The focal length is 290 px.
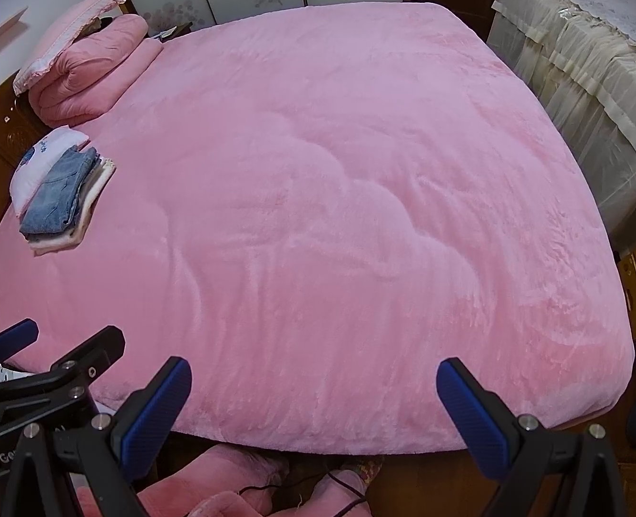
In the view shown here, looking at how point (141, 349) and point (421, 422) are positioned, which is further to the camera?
point (141, 349)

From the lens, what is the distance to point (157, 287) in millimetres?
507

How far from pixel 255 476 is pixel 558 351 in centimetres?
61.1

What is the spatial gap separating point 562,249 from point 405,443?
426 millimetres

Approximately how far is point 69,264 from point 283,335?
0.638 meters

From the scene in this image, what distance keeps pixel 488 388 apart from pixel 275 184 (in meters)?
0.519

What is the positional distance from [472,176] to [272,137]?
437mm

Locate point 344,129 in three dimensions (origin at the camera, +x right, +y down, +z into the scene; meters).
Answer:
(0.057, -0.285, 0.600)

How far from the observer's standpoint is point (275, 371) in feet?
1.341

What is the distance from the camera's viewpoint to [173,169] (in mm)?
640

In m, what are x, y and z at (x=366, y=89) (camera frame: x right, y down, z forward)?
(0.123, -0.439, 0.656)

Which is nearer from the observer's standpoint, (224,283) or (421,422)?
(421,422)

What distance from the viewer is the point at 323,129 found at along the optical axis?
61.0 centimetres

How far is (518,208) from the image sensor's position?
442 millimetres

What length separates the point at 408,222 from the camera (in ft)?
1.566

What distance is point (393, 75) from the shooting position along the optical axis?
671 millimetres

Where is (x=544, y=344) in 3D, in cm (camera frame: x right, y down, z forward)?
(35.4, 12.6, 33.8)

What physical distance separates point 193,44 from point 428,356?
1.579 meters

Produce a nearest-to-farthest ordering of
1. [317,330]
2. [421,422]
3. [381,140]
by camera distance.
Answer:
[421,422] < [317,330] < [381,140]

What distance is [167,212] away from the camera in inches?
22.99

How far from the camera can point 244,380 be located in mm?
410

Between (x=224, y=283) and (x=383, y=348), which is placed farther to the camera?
(x=224, y=283)

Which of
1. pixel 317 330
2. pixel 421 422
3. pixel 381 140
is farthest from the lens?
pixel 381 140
